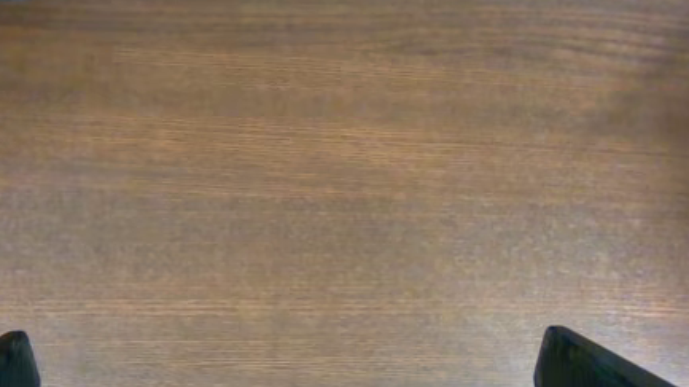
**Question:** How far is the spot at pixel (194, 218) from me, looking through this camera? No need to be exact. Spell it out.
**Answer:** Three hundred two millimetres

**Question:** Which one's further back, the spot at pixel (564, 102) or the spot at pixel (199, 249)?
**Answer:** The spot at pixel (564, 102)

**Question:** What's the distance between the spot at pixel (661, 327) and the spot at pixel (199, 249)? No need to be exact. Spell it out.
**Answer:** Two hundred eighty-two millimetres

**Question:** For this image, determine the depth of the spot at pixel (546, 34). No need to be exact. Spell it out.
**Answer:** Three hundred seventy millimetres

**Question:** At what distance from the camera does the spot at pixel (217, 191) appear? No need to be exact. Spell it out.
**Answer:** Three hundred eight millimetres

